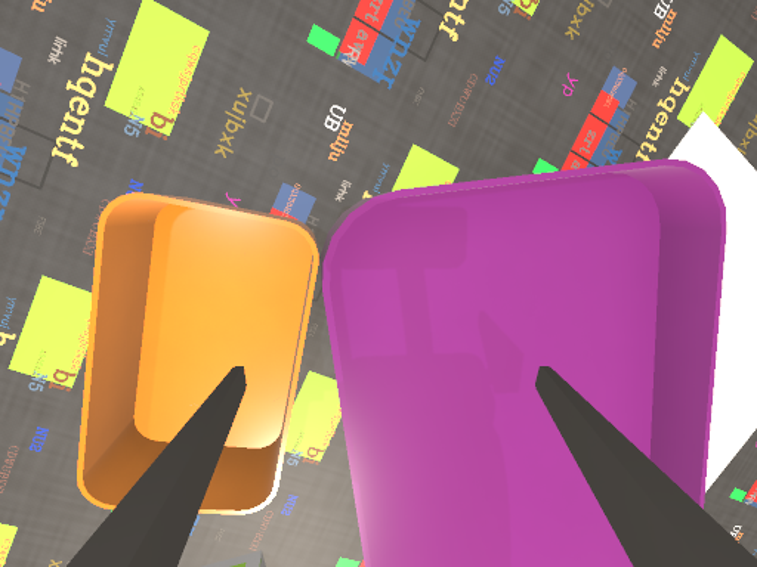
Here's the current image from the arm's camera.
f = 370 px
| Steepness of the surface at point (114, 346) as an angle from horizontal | 90 degrees |
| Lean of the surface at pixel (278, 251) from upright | 90 degrees |
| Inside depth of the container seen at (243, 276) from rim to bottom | 5.0 cm |
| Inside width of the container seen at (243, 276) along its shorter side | 8.5 cm |
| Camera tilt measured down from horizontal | 75 degrees |
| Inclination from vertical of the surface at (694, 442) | 0 degrees |
